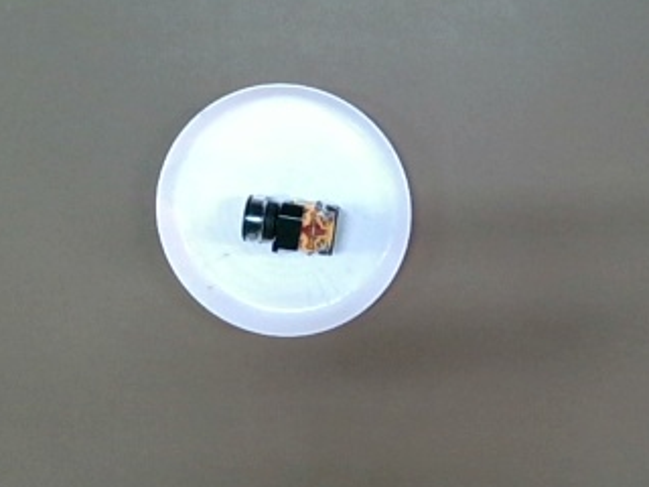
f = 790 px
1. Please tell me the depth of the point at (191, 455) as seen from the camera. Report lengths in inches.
About 25.0 in
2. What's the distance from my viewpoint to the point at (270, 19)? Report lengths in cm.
About 56.6 cm
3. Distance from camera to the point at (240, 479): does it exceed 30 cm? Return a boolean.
True
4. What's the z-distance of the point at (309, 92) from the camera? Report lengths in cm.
About 56.2 cm
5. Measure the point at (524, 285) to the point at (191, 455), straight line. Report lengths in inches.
About 11.6 in
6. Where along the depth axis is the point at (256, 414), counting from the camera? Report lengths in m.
About 0.623 m
